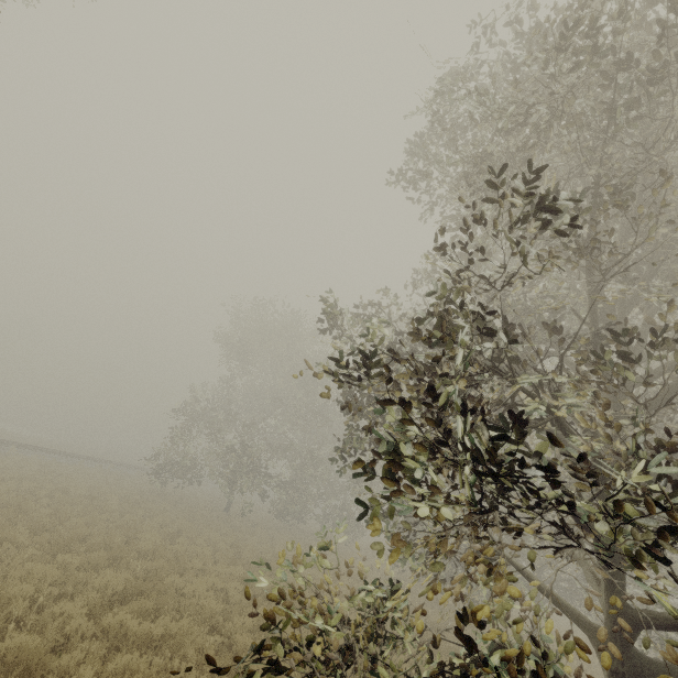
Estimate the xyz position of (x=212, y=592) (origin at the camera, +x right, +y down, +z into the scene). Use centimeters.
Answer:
(-358, 721, 1004)

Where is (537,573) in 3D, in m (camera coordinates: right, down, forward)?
(9.67, 11.43, 17.18)

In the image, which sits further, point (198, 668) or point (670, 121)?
point (198, 668)

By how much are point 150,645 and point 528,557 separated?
7.98 meters

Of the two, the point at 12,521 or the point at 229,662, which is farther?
the point at 12,521

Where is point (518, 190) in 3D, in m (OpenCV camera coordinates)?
(1.38, -1.14, 2.70)

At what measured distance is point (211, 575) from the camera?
1159 centimetres

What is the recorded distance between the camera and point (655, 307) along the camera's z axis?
7196 mm

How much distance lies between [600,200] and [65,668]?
10787mm

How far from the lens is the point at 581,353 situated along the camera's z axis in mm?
4332

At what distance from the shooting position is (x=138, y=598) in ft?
27.1

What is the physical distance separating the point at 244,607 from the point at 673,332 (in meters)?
13.5

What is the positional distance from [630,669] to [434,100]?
32.7 ft

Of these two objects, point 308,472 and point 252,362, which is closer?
point 308,472

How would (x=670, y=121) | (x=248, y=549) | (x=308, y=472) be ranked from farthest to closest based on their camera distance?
(x=308, y=472), (x=248, y=549), (x=670, y=121)

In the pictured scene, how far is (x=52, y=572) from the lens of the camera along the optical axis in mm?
8000

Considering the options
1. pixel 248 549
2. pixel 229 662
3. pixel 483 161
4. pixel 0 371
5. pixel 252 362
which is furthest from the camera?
pixel 0 371

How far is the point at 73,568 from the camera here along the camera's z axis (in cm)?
886

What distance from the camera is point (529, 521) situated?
3.40 m

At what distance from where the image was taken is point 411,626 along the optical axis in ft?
17.1

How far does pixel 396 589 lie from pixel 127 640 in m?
5.63

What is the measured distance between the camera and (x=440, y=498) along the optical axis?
8.85 ft
